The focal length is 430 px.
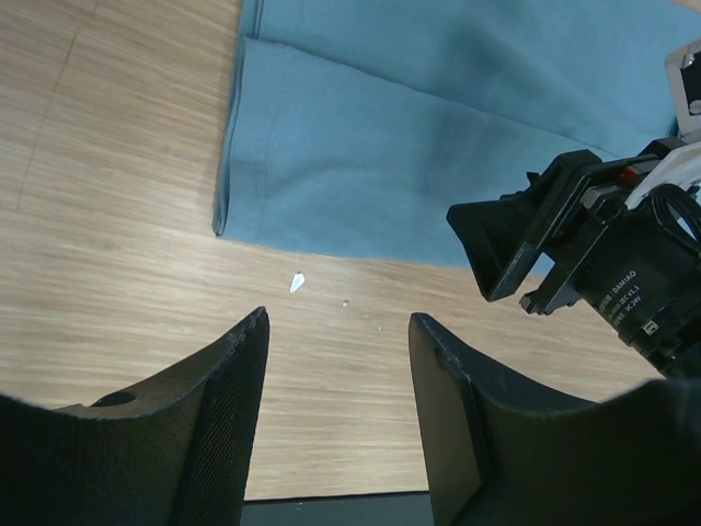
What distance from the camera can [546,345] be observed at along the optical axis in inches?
18.48

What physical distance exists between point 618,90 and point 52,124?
0.42 metres

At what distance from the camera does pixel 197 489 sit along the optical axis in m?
0.07

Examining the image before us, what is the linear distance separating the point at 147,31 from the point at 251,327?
7.72 inches

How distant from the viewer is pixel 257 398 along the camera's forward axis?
0.13 m

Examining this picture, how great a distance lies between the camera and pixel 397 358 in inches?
15.50

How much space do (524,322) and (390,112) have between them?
0.27 m

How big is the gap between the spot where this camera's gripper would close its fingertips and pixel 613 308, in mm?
147

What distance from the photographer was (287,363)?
351 millimetres

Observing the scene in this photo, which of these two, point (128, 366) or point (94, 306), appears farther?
point (128, 366)

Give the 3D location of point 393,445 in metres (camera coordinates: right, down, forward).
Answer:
(0.043, 0.185, 0.441)

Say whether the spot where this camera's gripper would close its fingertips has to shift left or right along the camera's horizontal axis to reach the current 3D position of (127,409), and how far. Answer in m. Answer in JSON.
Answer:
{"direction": "left", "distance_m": 0.032}

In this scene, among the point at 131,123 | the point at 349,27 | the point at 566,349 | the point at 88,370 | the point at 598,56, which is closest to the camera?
the point at 131,123

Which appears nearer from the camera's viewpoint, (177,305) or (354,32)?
(354,32)

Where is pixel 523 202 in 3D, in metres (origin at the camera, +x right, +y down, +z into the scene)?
(0.093, -0.034, 0.232)

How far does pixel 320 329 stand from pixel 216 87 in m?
0.19

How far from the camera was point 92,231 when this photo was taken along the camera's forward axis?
10.18 inches

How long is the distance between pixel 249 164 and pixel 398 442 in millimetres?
319

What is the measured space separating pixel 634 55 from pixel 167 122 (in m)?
0.37

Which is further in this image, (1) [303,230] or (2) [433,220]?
(2) [433,220]

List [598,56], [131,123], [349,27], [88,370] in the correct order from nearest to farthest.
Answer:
[131,123], [349,27], [88,370], [598,56]

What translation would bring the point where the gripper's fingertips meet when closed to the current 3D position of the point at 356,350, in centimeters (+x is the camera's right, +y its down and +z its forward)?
(0.8, 5.5, 22.3)

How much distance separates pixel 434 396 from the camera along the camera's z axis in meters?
0.11

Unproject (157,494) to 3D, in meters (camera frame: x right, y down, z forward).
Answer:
(-0.029, 0.034, 0.062)

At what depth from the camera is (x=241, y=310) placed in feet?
1.04

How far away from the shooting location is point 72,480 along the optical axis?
0.05 metres

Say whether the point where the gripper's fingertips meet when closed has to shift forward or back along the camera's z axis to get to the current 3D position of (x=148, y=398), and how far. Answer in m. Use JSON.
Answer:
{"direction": "back", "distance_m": 0.074}
